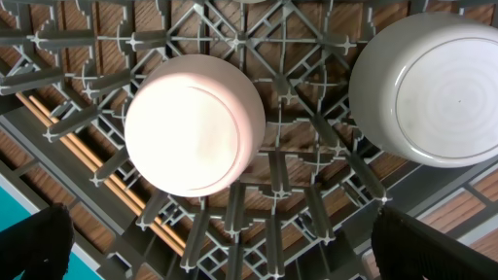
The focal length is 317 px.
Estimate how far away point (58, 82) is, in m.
0.33
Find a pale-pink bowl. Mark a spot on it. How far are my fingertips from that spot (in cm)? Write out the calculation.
Where the fingertips would meet: at (220, 222), depth ≈ 9.5 cm
Pale-pink bowl: at (195, 122), depth ≈ 23.0 cm
Forward = object depth − fingertip depth = 23.0 − 9.5 = 13.5 cm
Right of the fingertips ≈ -1.8 cm
Down from the fingertips ≈ -2.3 cm
Distance = √(forward² + right² + down²) = √(13.5² + (-1.8)² + (-2.3)²) = 13.8 cm
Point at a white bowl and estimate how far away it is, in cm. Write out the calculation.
Location: (443, 87)
Edges: (420, 162), (468, 19)
Apparent size = √((468 − 420)² + (162 − 19)²) = 151 px
True size ≈ 10.0 cm
Depth = focal length × true size / apparent size = 317 × 10.0 / 151 = 21.0 cm
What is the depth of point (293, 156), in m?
0.32
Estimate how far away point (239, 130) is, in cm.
23.1
